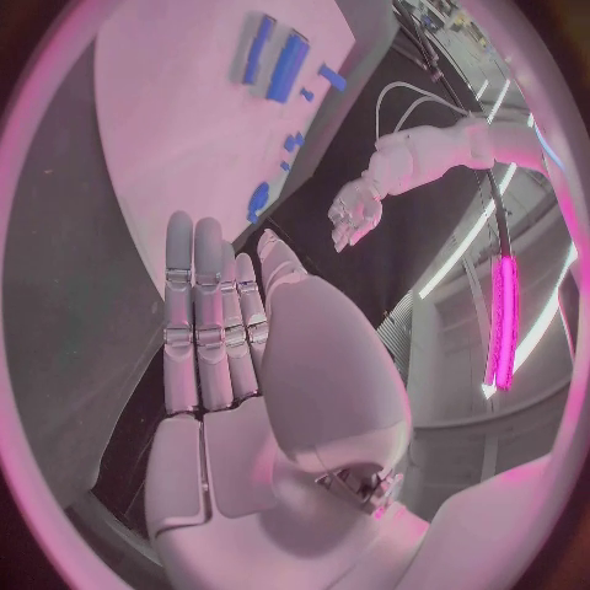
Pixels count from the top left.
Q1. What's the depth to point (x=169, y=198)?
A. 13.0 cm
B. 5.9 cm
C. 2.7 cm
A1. A

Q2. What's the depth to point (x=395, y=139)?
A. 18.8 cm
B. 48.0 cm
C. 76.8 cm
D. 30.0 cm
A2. D

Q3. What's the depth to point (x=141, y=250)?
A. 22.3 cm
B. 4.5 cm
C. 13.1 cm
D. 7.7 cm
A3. C

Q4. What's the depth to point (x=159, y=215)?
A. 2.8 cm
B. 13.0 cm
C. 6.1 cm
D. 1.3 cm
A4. B

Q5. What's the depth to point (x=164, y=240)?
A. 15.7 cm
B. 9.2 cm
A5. A

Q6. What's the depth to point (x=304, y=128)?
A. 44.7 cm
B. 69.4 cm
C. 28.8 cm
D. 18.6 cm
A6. C

